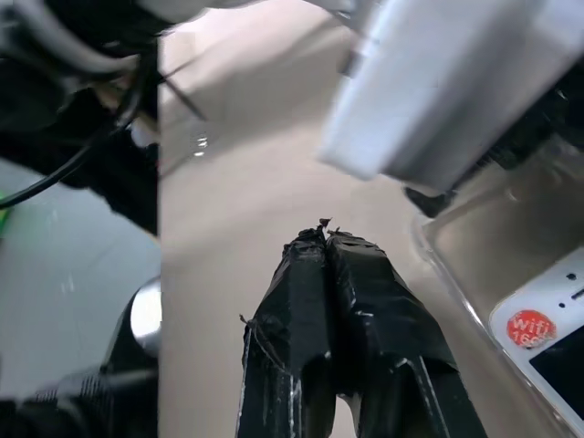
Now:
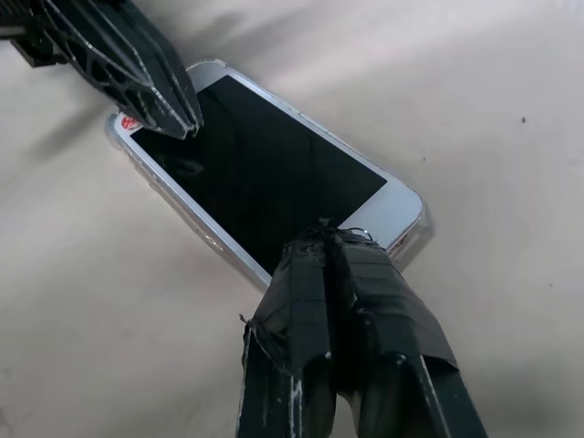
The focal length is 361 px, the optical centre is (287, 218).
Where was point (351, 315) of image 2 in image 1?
on the gripper
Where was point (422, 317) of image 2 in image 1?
on the gripper
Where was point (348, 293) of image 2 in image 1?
on the gripper
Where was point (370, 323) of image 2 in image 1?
on the gripper
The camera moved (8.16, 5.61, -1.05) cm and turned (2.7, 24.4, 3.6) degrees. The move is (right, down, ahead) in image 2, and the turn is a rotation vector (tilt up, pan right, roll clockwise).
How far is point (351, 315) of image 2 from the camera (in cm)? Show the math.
Same point in image 1: it moves with the camera, so can't triangulate
Depth by eye ≈ 6.3 cm
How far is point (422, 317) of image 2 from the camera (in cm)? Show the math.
Same point in image 1: it moves with the camera, so can't triangulate
Depth by eye ≈ 6.2 cm
